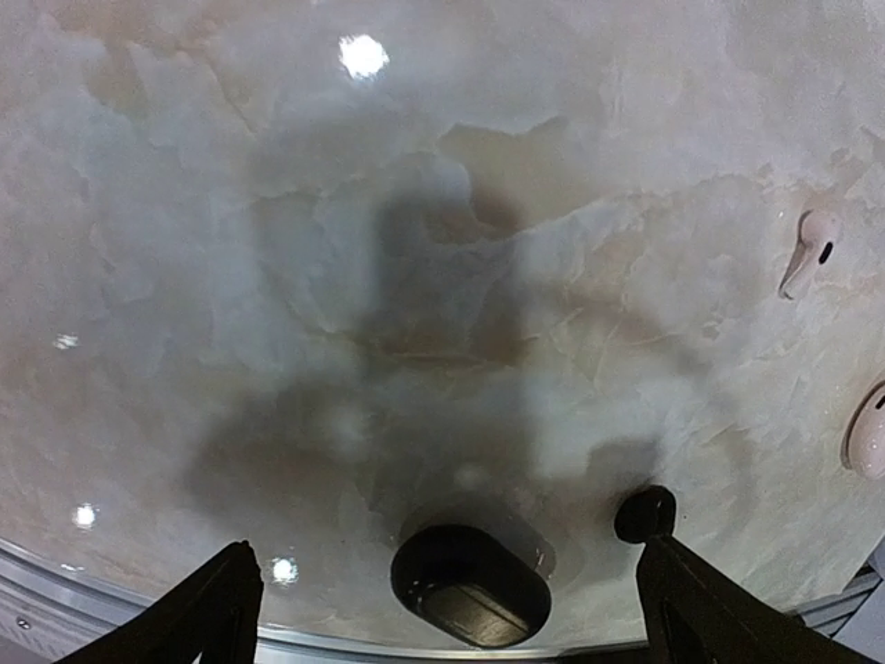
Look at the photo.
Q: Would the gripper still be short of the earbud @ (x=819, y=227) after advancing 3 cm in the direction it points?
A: yes
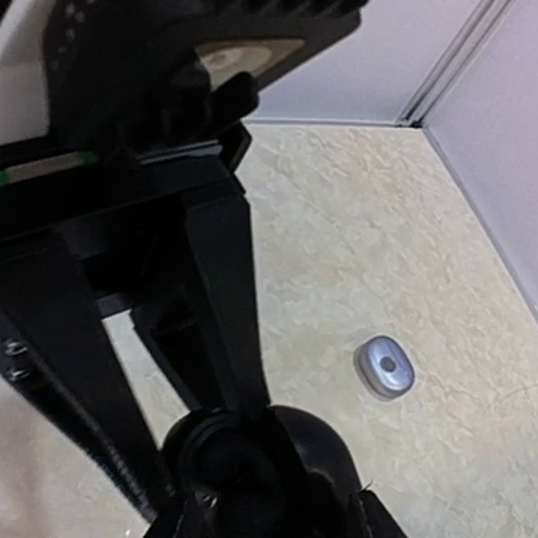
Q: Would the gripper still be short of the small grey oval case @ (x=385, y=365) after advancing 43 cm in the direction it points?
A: no
